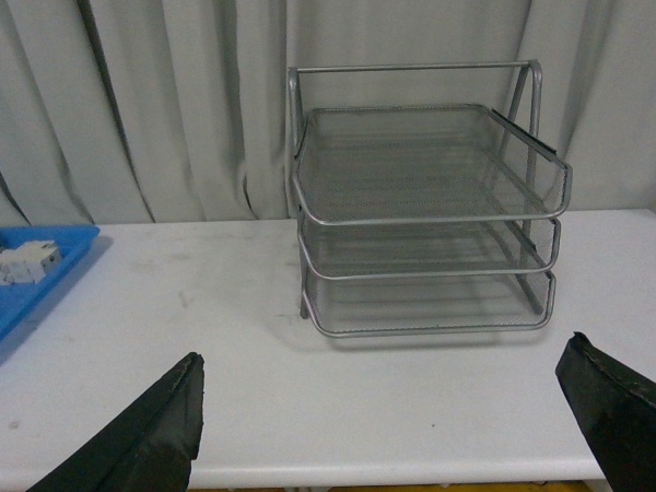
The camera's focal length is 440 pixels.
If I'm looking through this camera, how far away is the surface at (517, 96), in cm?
61.6
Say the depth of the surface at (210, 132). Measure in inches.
25.6
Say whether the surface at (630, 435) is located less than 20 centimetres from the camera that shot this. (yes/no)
yes
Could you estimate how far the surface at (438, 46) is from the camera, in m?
0.602
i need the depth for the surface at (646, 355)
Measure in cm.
45.0
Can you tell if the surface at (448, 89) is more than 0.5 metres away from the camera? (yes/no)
yes
